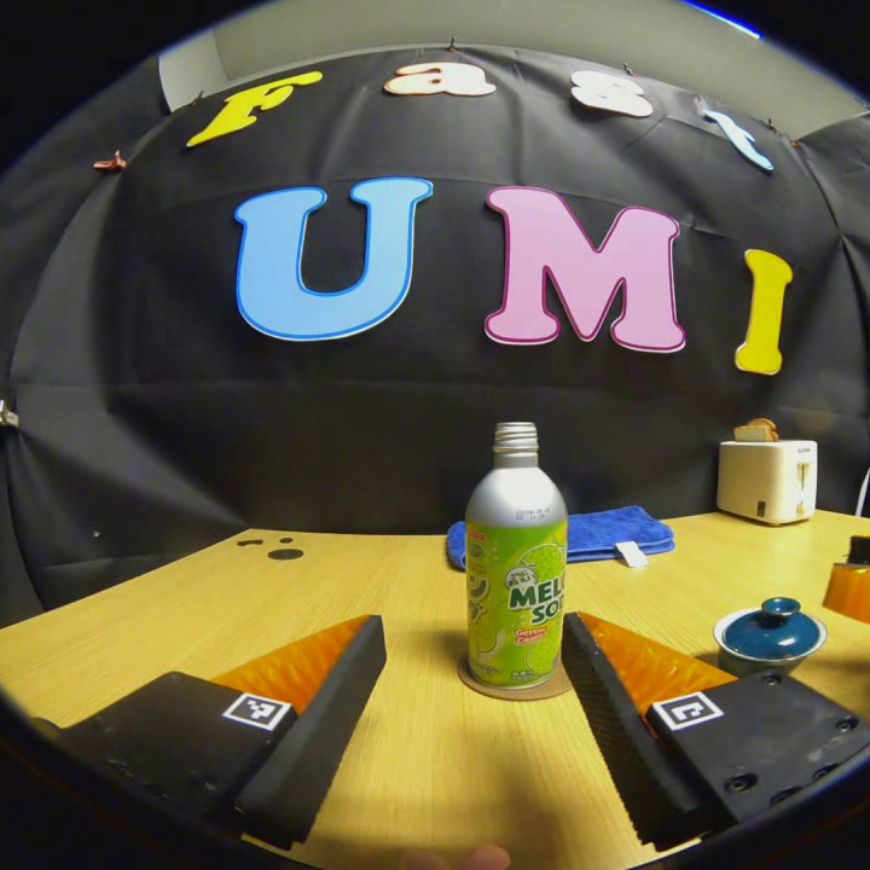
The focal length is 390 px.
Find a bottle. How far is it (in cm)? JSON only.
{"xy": [515, 515], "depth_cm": 20.2}
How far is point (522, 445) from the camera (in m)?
0.221
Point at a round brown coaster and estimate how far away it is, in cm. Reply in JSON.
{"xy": [557, 684], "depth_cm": 20.7}
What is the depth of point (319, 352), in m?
0.520
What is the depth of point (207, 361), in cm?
49.5
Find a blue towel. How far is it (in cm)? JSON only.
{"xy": [622, 523], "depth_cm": 57.3}
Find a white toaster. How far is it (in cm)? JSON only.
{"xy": [767, 469], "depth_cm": 55.9}
